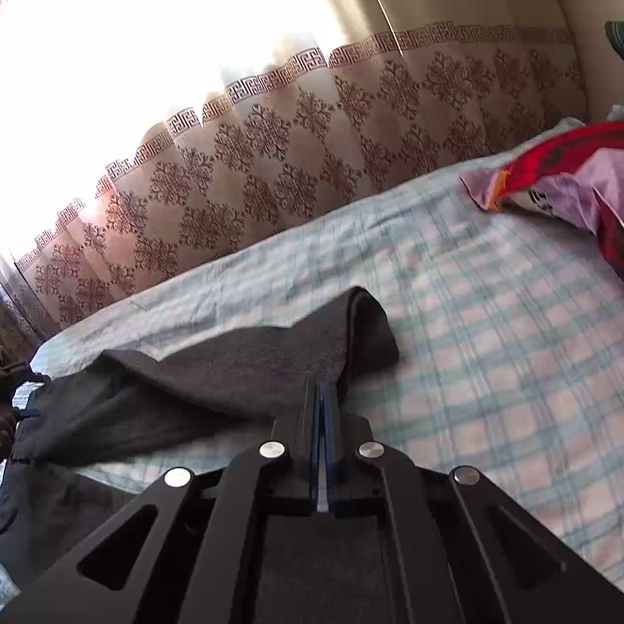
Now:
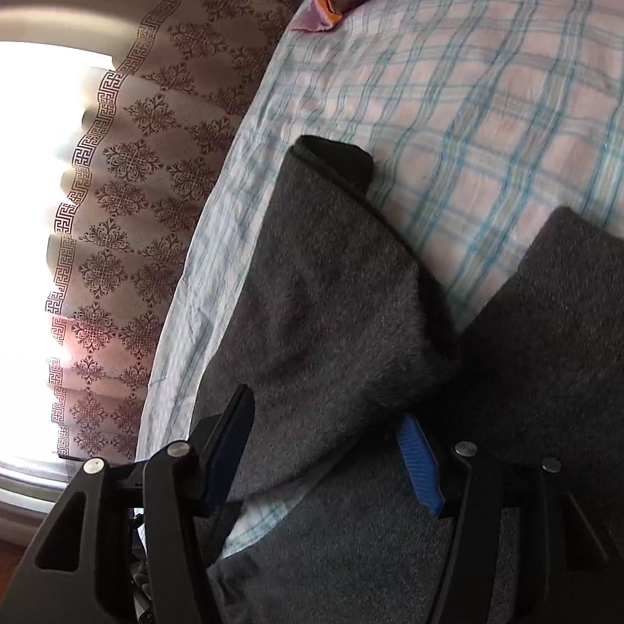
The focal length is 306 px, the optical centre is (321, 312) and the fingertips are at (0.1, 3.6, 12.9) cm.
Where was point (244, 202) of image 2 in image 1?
[310, 276]
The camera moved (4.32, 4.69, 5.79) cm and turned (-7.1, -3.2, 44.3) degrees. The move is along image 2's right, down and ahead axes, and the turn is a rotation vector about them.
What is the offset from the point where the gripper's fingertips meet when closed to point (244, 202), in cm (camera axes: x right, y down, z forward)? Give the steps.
In image 1: (310, 276)
Lens distortion: too large to triangulate
Estimated depth ≈ 30.6 cm
Right of the camera ≈ -8.3 cm
Down from the camera ≈ -11.8 cm
Offset = (right, down, depth) − fingertips = (-8.3, -11.8, 30.6) − (0.1, 3.6, 12.9) = (-8.4, -15.4, 17.7) cm
If I closed now, would that point be between the fingertips? no
